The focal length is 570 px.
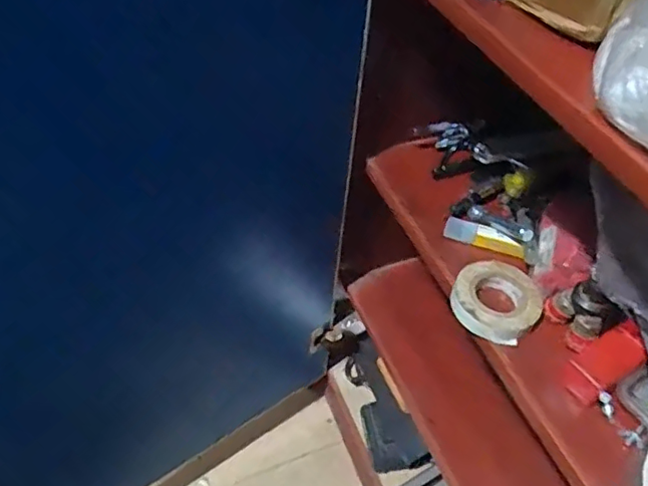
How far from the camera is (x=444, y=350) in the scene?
2.559 feet

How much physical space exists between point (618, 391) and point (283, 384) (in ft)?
1.789

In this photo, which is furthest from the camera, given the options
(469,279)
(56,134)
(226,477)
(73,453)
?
(226,477)

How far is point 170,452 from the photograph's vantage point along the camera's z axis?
2.754 feet

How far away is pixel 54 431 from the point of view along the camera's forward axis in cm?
69.1

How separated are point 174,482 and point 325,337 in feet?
1.170

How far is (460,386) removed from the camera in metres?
0.751

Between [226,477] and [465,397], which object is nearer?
[465,397]

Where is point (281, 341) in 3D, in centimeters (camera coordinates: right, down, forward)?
(-6.4, 14.8, 85.4)

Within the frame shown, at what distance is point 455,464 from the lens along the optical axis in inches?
28.29

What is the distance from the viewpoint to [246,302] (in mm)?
771

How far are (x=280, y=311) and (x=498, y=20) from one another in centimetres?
51.2

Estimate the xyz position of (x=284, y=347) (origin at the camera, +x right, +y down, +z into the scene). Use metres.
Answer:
(-0.060, 0.159, 0.865)

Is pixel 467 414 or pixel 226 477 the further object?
pixel 226 477

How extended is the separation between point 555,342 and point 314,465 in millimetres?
611

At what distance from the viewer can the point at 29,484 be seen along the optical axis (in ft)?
2.318

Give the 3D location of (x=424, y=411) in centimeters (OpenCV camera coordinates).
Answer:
(13.5, 22.5, 76.6)

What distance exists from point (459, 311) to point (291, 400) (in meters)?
0.639

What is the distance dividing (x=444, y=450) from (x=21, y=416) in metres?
0.508

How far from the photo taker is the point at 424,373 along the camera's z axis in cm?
78.3

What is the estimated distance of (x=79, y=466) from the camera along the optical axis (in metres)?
0.743

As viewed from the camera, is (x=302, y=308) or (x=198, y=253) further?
(x=302, y=308)

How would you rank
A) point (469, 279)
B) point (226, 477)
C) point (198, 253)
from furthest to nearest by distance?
point (226, 477) > point (198, 253) > point (469, 279)
